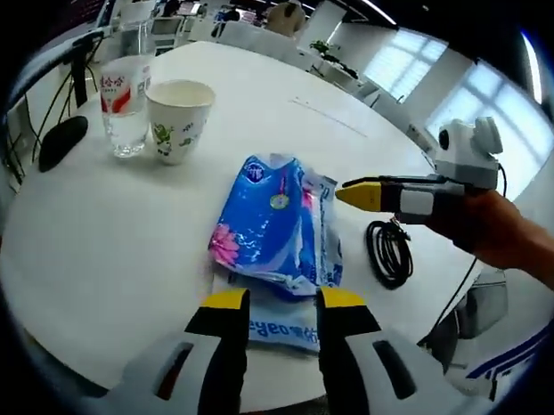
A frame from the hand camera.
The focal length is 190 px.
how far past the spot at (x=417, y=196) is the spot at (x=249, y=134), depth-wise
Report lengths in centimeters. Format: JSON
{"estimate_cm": 14.0}
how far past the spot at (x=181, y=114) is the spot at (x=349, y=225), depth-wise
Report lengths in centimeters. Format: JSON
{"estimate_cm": 11.5}
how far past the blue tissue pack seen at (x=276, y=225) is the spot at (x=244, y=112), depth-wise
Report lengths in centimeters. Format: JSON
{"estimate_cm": 14.7}
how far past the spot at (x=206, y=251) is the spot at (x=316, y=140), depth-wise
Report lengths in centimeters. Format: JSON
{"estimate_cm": 19.6}
